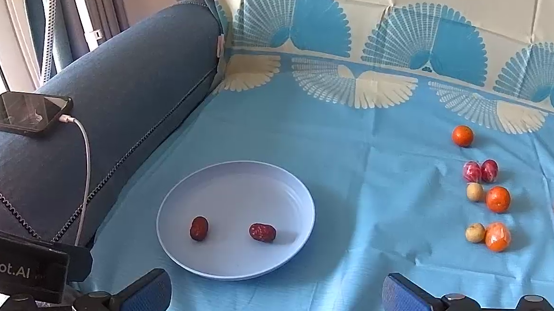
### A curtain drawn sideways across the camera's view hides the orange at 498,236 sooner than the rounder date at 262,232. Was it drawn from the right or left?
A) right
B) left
A

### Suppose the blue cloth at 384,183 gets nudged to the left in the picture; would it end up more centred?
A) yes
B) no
A

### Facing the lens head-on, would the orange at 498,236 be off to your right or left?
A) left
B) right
A

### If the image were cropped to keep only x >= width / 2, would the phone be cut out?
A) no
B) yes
B

